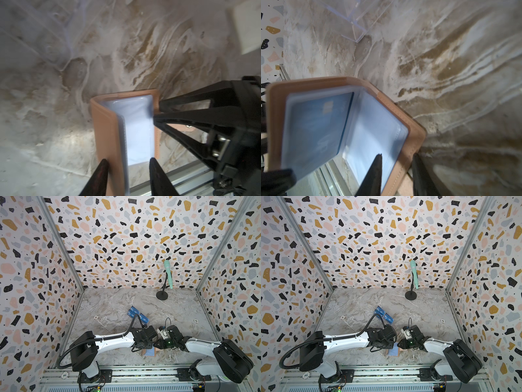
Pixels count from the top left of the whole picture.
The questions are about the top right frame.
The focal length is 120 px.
The blue card at (316, 128) is located 0.08 m from the end effector's fingertips.
